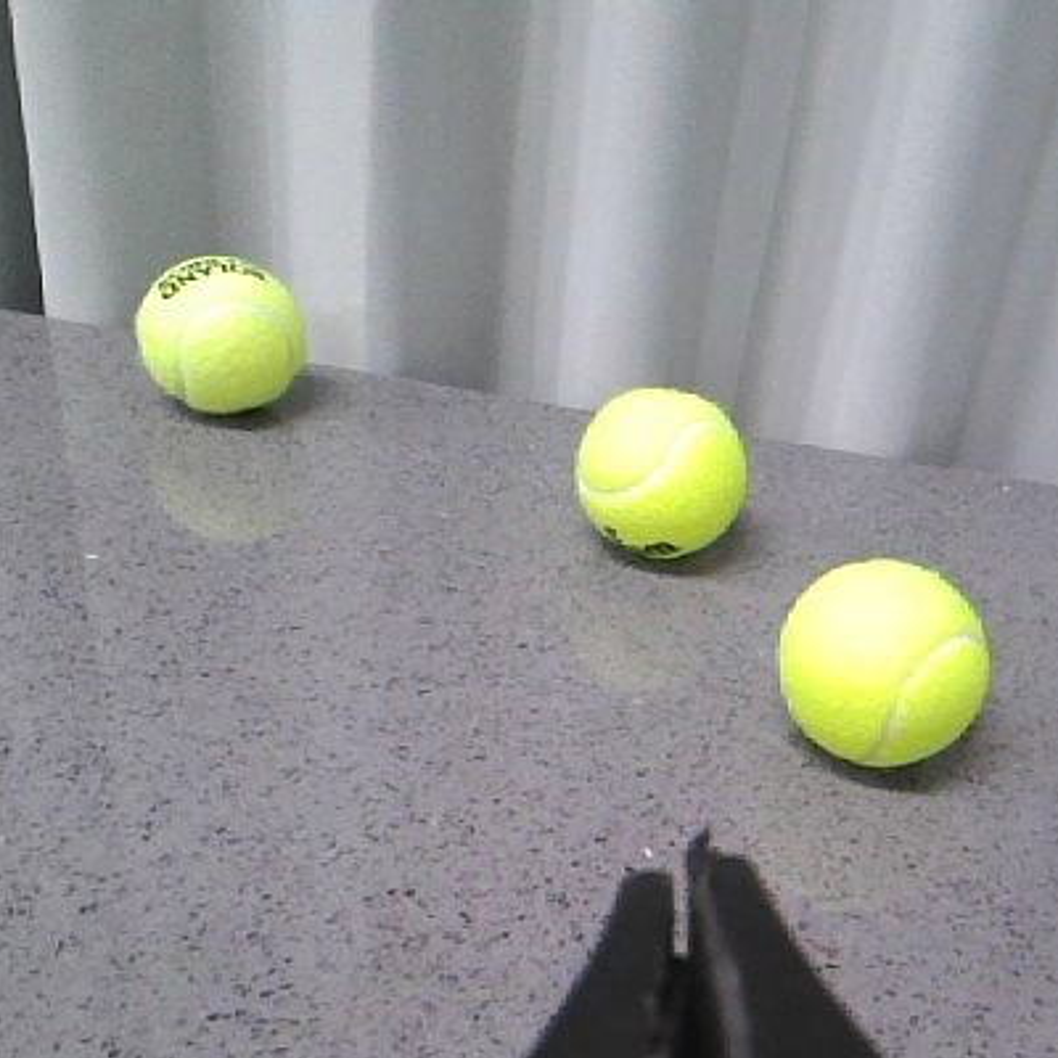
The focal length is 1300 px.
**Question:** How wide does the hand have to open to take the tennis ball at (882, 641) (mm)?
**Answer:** 64 millimeters

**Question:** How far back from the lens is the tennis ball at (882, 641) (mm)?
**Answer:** 397 millimeters

